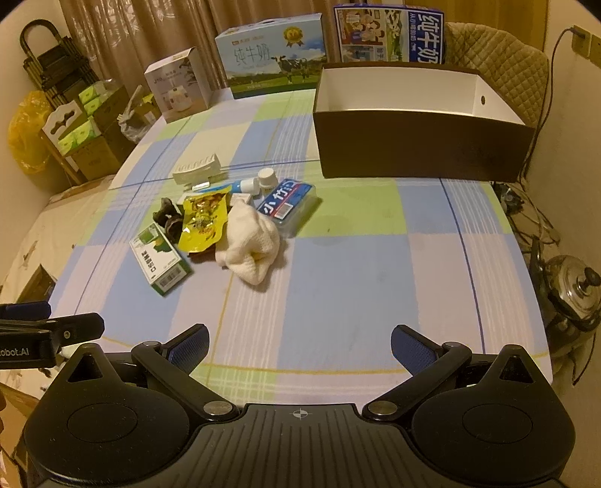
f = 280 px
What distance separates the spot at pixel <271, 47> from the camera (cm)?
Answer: 55.2 cm
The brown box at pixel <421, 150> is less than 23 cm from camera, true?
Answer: no
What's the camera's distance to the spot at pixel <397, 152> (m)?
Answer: 0.369 m
